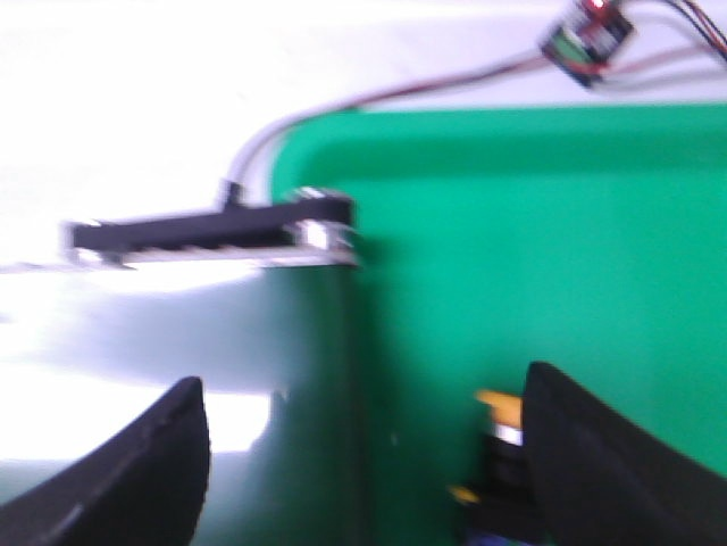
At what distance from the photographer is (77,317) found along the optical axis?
0.591 feet

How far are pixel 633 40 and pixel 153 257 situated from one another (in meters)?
0.254

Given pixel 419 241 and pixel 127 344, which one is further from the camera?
pixel 419 241

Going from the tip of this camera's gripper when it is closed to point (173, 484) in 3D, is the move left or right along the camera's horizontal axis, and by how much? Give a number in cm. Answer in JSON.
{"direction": "left", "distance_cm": 3.4}

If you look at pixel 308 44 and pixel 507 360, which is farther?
pixel 308 44

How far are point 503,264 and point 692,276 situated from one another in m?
0.092

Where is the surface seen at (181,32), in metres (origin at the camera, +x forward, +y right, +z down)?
(0.270, -0.090, -0.110)

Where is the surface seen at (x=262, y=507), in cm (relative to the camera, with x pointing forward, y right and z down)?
(17.0, -3.2, 7.5)

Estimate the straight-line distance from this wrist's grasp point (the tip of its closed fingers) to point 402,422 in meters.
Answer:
0.127

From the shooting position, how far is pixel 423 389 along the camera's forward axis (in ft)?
0.791

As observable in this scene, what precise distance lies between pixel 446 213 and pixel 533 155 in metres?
0.047

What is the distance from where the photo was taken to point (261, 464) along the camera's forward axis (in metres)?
0.174

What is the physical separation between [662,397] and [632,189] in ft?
0.322

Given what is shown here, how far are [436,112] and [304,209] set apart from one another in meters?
0.085

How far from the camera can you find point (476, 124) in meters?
0.240

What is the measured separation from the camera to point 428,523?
22.9 centimetres

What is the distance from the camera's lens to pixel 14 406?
6.80 inches

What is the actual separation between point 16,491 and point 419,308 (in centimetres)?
15.9

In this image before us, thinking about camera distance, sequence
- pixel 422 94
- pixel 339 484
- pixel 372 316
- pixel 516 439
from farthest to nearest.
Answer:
pixel 422 94
pixel 372 316
pixel 516 439
pixel 339 484

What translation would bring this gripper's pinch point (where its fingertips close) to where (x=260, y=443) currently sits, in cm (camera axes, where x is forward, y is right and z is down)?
(5.8, -3.4, 2.5)

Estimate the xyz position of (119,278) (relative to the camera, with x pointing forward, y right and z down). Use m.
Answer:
(0.185, -0.082, 0.006)

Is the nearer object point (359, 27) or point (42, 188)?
point (42, 188)

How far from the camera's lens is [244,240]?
201mm

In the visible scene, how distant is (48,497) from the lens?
0.240 feet

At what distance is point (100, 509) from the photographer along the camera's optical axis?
0.234 feet

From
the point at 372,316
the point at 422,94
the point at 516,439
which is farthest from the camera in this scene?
the point at 422,94

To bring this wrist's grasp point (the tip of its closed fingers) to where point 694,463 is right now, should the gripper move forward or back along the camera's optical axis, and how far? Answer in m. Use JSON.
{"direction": "back", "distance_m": 0.039}
